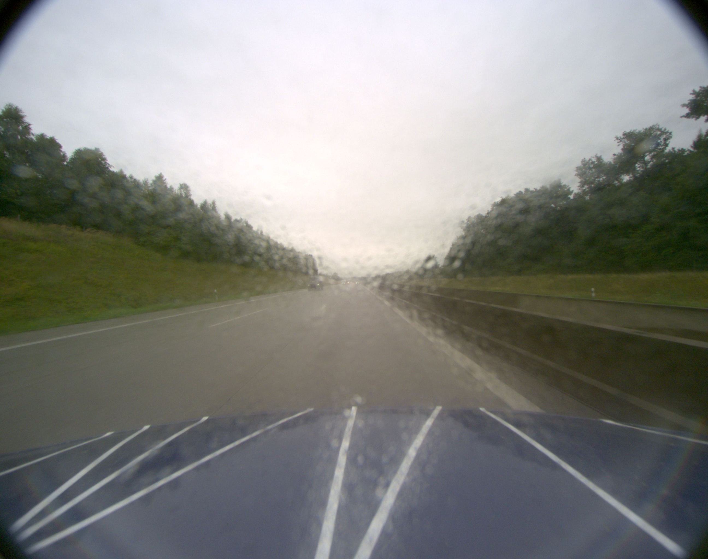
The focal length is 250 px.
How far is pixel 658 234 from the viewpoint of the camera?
31.7m

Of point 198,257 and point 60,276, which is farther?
point 198,257

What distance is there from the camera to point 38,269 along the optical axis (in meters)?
16.0

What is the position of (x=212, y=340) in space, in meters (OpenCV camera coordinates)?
(-4.19, 1.71, 7.27)

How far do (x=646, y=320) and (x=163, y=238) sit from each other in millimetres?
41153

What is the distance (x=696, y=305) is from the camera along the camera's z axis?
15.7 metres

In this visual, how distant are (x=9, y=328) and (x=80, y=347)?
8129 mm

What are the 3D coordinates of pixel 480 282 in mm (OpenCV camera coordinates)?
(27598, 13, 54816)

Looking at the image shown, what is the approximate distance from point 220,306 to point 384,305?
11689 millimetres

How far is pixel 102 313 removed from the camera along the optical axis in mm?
14893

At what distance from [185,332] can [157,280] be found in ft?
63.3

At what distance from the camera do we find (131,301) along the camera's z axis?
17.2 m

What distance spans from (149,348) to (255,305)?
446 inches

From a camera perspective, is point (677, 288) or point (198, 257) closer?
point (677, 288)

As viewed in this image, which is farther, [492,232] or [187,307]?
[492,232]

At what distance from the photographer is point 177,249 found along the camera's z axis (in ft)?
108

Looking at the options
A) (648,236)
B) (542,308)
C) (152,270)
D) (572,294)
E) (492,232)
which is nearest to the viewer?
(542,308)

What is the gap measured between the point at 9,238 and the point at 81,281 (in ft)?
20.0

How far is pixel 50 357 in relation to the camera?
6097 mm

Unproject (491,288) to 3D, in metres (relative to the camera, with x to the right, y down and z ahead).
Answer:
(25.59, 1.08, 46.86)

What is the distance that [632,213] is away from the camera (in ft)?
117

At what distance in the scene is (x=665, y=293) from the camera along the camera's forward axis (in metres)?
21.5

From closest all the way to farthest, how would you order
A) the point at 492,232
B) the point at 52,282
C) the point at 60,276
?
the point at 52,282 → the point at 60,276 → the point at 492,232
